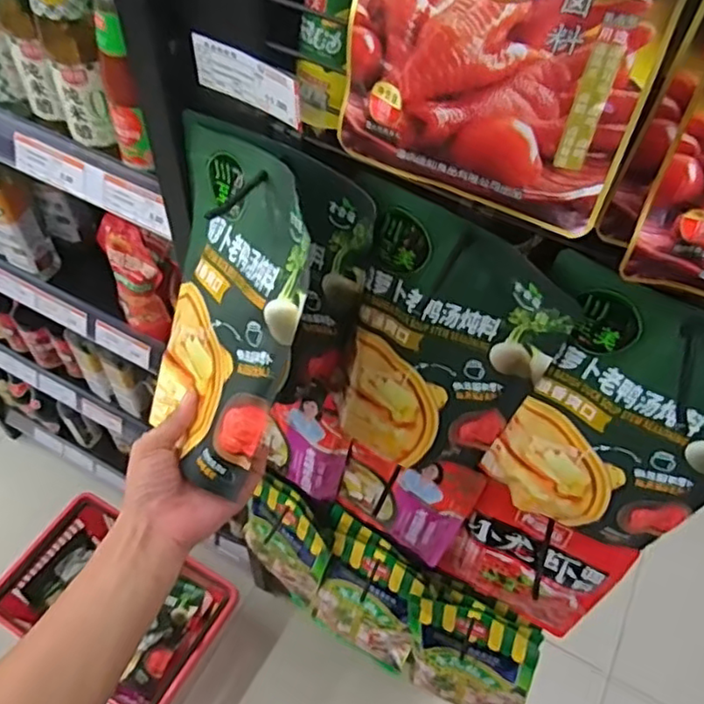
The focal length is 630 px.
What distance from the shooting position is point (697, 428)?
0.438 metres

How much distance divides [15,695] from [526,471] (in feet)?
1.326

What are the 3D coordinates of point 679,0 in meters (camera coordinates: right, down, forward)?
(0.130, -0.139, 0.256)

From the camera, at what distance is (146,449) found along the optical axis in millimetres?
505

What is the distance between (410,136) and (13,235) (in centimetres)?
71.3

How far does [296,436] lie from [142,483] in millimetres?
293

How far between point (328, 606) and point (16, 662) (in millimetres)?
647

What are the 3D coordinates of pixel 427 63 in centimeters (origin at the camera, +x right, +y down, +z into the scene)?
(3.5, -13.5, 30.1)

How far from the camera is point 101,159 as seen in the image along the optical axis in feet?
2.053

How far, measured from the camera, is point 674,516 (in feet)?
1.663

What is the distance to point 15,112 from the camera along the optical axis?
0.661m

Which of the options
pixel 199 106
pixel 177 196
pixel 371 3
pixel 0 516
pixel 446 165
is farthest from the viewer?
pixel 0 516

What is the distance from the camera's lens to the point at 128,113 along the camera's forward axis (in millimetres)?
556

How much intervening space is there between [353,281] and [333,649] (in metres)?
1.023

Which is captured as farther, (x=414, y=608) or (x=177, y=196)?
(x=414, y=608)

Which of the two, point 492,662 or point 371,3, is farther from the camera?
point 492,662

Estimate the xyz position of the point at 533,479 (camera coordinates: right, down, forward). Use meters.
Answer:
(0.155, 0.109, 0.536)

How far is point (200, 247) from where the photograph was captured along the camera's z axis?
0.546m

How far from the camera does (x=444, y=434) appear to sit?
1.849 ft

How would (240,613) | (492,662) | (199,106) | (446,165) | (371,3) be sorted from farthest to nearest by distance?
1. (240,613)
2. (492,662)
3. (199,106)
4. (446,165)
5. (371,3)

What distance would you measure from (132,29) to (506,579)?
670mm

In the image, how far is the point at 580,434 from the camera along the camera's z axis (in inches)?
19.29

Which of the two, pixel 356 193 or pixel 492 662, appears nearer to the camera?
pixel 356 193
